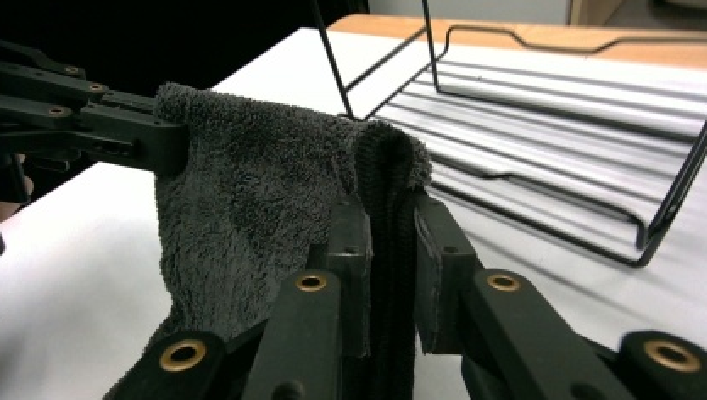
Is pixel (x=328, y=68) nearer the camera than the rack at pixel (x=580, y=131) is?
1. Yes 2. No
2
